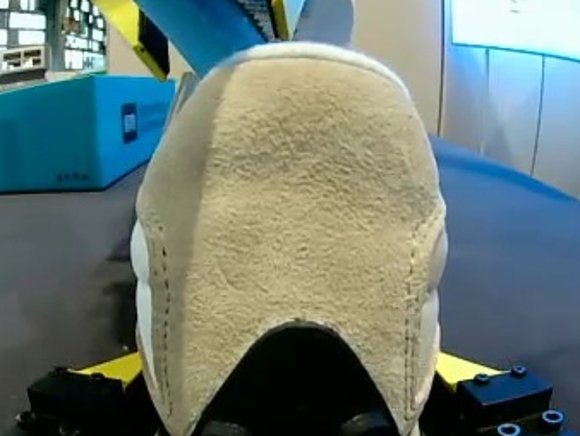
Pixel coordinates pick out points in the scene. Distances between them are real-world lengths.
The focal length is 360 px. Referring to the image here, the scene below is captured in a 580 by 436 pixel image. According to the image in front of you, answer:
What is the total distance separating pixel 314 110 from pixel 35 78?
13.123 feet

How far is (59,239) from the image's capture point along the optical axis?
27.0cm

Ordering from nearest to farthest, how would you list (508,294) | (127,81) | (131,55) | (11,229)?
(508,294)
(11,229)
(127,81)
(131,55)

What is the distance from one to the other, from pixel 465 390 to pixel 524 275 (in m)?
0.190

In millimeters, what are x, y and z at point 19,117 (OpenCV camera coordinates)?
(-346, -127, 357)

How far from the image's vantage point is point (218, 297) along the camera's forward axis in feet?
0.240

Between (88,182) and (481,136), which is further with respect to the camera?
(481,136)

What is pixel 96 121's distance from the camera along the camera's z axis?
1.225 ft

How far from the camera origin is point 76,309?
18.0cm

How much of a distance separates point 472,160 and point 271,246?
643mm

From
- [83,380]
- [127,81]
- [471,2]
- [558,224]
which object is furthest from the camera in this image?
[471,2]

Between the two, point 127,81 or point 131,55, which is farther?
point 131,55

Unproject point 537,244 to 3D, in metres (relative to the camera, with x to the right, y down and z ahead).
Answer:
(0.219, 0.024, 0.267)

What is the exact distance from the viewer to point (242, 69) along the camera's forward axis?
2.99 inches

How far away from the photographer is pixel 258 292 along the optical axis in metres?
0.073

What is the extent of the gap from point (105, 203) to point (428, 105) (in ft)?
6.959

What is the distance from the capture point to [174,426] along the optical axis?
0.072 metres

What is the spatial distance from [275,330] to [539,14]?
2.134 meters

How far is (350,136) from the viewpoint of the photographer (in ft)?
0.247

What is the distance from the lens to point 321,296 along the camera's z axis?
0.072 m

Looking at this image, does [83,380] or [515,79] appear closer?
[83,380]

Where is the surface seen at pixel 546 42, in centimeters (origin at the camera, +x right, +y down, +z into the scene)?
(134.1, -91.7, 138.0)

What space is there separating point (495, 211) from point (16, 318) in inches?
16.77
